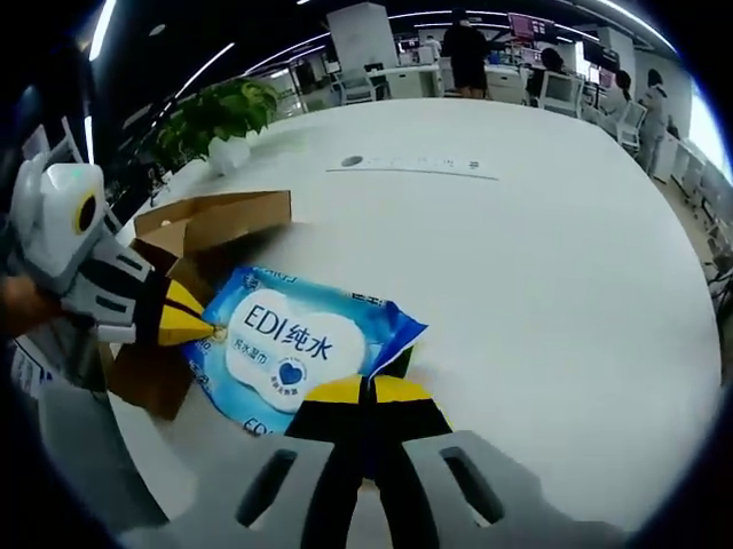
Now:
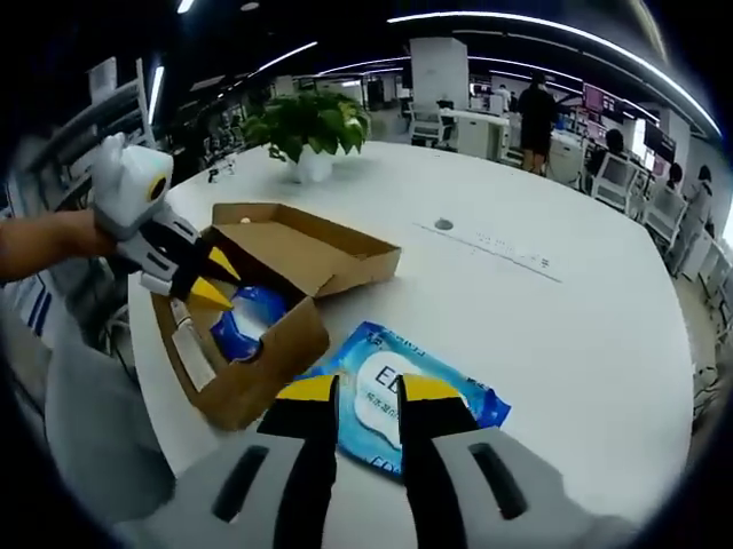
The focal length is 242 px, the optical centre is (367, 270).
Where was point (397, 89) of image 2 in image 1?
[326, 66]
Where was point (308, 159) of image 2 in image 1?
[222, 150]
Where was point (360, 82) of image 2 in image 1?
[288, 70]
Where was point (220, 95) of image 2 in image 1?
[153, 124]
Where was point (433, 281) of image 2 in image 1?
[335, 213]
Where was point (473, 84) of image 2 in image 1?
[400, 42]
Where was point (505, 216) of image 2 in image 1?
[424, 135]
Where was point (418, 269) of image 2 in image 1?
[320, 207]
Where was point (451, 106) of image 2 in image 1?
[380, 67]
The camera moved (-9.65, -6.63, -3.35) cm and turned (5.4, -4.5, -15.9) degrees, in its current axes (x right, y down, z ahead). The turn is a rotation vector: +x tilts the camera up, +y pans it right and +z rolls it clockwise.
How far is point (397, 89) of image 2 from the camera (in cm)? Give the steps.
In image 1: (326, 66)
Lens distortion: too large to triangulate
Depth ≈ 443.1 cm
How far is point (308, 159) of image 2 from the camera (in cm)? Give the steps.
In image 1: (222, 150)
Lens distortion: too large to triangulate
Depth ≈ 63.9 cm
